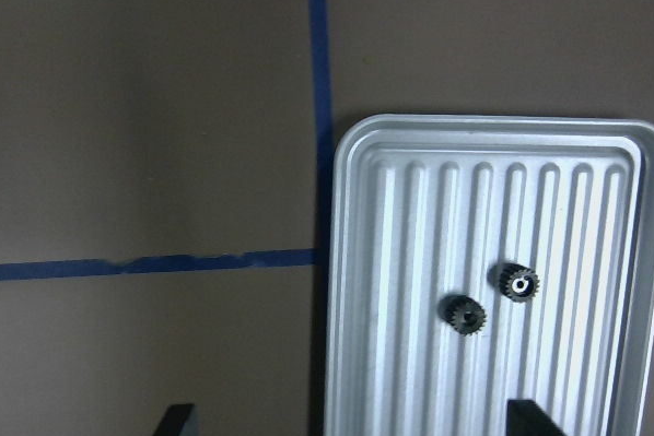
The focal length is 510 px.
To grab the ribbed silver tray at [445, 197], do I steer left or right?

Confirmed: right.

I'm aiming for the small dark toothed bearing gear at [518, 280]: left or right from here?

I'm going with right.

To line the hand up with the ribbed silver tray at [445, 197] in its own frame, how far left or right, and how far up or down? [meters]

Shift 0.067 m to the right and 0.061 m up.

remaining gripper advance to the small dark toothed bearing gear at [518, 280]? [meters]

Around 0.143 m to go.

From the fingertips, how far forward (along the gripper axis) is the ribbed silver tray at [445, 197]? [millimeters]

Roughly 147 mm.

